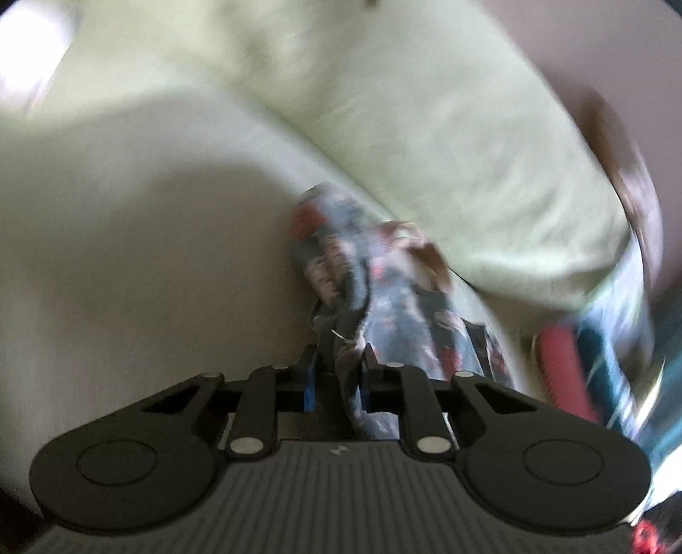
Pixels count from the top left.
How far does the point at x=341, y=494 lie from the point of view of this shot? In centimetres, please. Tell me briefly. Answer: The camera depth at the point at x=341, y=494 is 4.9cm.
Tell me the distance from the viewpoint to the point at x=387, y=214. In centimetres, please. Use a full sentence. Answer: The range from the camera to the point at x=387, y=214 is 59.3cm.
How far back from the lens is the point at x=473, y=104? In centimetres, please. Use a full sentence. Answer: The distance from the camera to the point at x=473, y=104 comes out to 47.1cm.
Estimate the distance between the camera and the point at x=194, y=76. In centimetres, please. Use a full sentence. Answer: Looking through the camera, the point at x=194, y=76 is about 47.6cm away.
